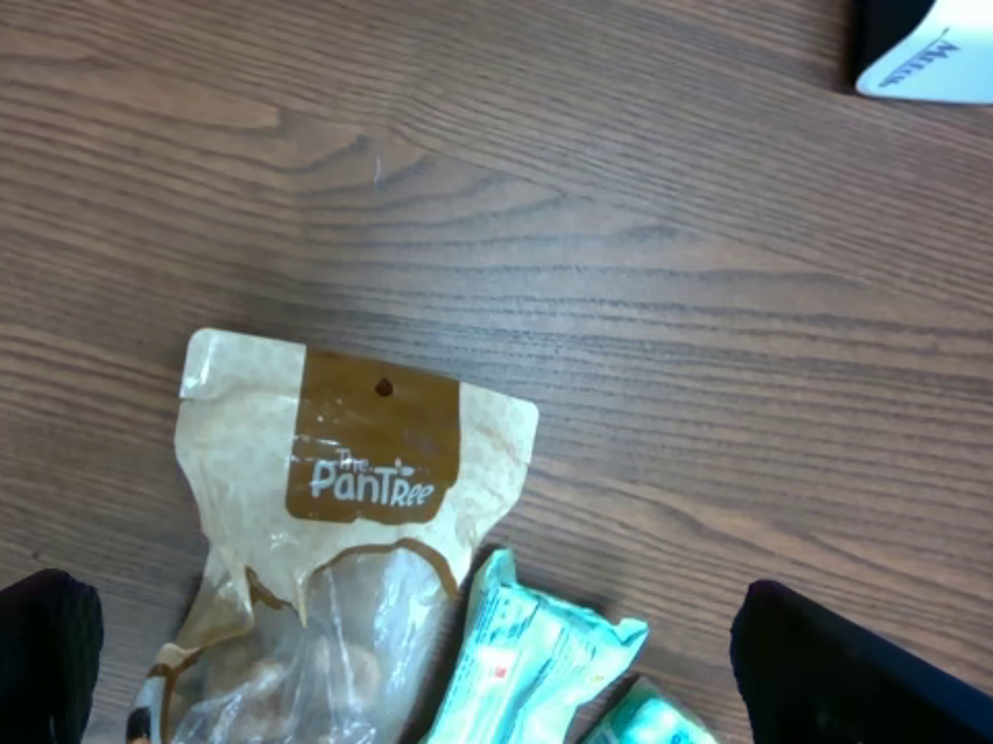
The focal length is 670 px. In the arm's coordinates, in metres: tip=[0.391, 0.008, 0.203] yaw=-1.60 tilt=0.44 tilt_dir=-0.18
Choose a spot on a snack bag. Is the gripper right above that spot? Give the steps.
Snack bag: at (354, 457)
Where the gripper would land: (375, 455)
Error right in the image ≈ -0.008 m
Error up in the image ≈ 0.000 m
Image right, in the arm's axes = (cos(yaw), sin(yaw)) = (cos(-1.60), sin(-1.60)) = (-0.029, -1.000)
Image up, in the arm's axes = (-sin(yaw), cos(yaw)) = (1.000, -0.029)
Move = error right * image right + error up * image up = -0.008 * (-0.029, -1.000) + 0.000 * (1.000, -0.029) = (0.000, 0.008) m
Target = tip + move = (0.391, 0.008) + (0.000, 0.008) = (0.391, 0.016) m
Length of the move = sqrt(0.000^2 + 0.008^2) = 0.008 m
Lined up (within 0.02 m)? 0.008 < 0.02, so yes
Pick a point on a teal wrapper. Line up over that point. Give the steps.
Teal wrapper: at (543, 654)
Where the gripper would land: (375, 455)
Error right in the image ≈ 0.071 m
Error up in the image ≈ -0.085 m
Image right, in the arm's axes = (cos(yaw), sin(yaw)) = (cos(-1.60), sin(-1.60)) = (-0.029, -1.000)
Image up, in the arm's axes = (-sin(yaw), cos(yaw)) = (1.000, -0.029)
Move = error right * image right + error up * image up = 0.071 * (-0.029, -1.000) + (-0.085) * (1.000, -0.029) = (-0.087, -0.069) m
Target = tip + move = (0.391, 0.008) + (-0.087, -0.069) = (0.304, -0.061) m
Length of the move = sqrt((-0.087)^2 + (-0.069)^2) = 0.111 m
Lined up before moving (within 0.02 m)? 0.111 >= 0.02, so no
